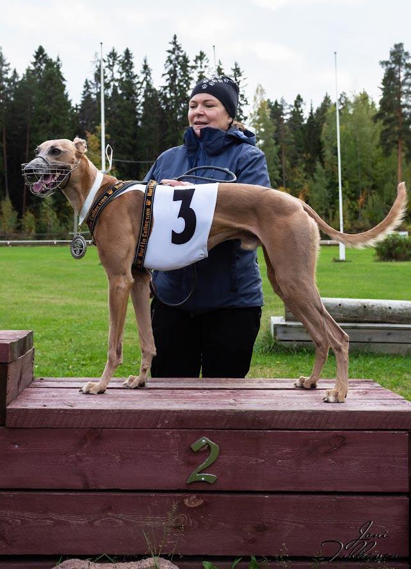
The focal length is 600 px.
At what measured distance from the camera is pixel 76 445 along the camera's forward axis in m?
2.94

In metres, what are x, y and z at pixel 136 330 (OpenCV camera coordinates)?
(-1.22, 0.81, 10.62)

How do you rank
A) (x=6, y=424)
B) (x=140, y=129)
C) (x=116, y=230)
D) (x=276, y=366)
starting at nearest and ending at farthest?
(x=6, y=424), (x=116, y=230), (x=276, y=366), (x=140, y=129)

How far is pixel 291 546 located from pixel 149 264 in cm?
169

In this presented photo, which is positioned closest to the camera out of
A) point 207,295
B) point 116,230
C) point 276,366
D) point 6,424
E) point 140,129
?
point 6,424

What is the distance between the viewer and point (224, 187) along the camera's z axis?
11.6 ft

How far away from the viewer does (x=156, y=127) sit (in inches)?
2397

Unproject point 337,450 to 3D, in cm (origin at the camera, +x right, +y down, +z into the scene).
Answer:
(64, 81, 295)

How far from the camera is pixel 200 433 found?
9.64 ft

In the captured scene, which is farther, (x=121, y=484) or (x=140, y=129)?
(x=140, y=129)

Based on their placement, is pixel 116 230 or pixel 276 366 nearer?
pixel 116 230

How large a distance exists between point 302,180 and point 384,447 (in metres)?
66.6

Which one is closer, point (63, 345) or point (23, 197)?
point (63, 345)

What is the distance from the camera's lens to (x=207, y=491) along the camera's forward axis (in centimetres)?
296

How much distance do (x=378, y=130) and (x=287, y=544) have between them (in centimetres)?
6829

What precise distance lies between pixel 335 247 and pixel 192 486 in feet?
140

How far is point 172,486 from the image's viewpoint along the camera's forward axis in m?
2.95

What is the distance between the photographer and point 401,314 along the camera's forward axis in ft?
26.3

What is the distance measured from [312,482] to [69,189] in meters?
2.11

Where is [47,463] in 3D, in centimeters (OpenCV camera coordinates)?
(-77, 87, 294)

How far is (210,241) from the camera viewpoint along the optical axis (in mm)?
3564

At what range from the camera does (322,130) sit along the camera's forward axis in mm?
68312

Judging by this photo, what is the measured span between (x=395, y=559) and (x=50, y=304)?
1125 cm
